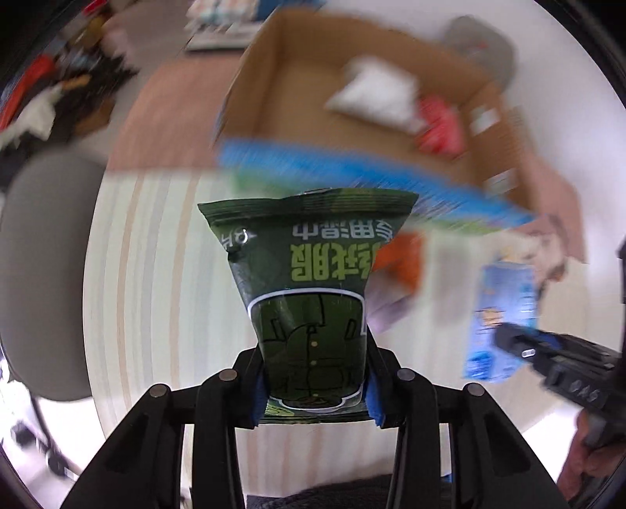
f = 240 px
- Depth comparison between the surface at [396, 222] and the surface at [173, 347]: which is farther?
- the surface at [173, 347]
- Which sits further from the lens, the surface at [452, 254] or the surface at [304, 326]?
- the surface at [452, 254]
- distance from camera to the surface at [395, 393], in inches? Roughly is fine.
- 3 inches
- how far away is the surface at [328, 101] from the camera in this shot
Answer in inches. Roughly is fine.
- 11 inches
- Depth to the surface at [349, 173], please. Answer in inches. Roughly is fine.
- 7 inches
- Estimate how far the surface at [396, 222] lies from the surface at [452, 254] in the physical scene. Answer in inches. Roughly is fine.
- 11 inches
